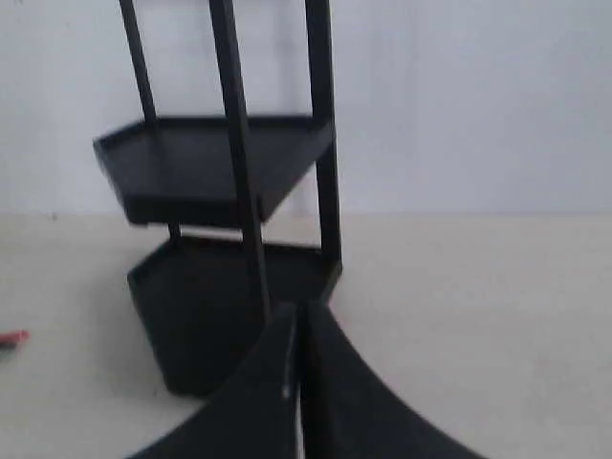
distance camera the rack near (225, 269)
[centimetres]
56.8 cm
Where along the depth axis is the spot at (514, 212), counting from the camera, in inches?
26.3 in
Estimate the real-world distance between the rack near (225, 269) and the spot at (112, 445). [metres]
0.234 m
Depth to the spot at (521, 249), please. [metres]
0.583 m
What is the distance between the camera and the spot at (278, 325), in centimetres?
10.0 cm
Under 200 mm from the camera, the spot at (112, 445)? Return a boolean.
false
